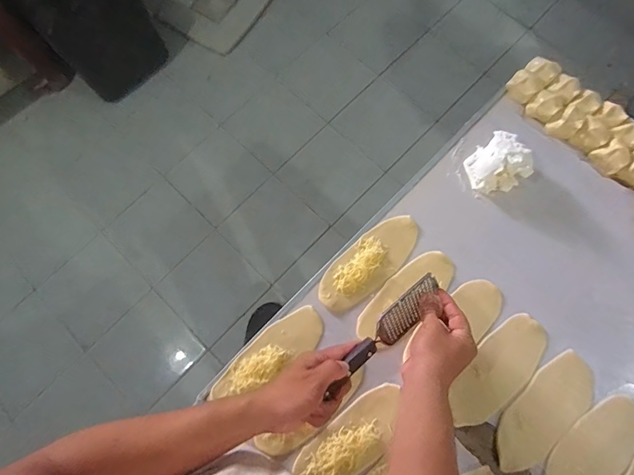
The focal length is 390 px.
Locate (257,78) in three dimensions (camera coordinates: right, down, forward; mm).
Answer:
(-247, -666, 1640)

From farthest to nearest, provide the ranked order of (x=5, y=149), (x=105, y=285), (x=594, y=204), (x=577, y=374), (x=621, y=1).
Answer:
(x=621, y=1), (x=5, y=149), (x=105, y=285), (x=594, y=204), (x=577, y=374)

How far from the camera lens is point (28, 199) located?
155.8 centimetres

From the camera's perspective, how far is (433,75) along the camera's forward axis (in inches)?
64.85

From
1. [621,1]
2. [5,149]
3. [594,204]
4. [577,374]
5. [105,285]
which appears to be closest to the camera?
[577,374]

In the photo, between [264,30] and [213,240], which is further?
[264,30]

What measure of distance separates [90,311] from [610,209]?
1542 millimetres

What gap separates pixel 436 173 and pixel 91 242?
52.55 inches

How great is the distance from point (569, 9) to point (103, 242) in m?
2.165

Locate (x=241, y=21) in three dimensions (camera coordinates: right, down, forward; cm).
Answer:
(-32.5, -93.4, 169.4)

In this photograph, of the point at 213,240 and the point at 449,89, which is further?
the point at 449,89

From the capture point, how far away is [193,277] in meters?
1.427

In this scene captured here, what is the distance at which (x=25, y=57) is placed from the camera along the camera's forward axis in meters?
1.532

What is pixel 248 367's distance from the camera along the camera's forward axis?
21.87 inches

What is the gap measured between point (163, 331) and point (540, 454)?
1.211m

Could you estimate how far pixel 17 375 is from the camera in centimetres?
136.8

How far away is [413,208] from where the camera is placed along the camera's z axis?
0.633 metres

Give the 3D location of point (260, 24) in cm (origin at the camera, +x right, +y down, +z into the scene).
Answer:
(-24.5, -92.6, 170.6)

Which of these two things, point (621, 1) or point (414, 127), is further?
point (621, 1)

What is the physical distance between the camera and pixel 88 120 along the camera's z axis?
1.612 meters

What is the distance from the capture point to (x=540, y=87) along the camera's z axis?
659 mm

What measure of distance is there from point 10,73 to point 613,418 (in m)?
2.104

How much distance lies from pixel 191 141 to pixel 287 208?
1.580 ft
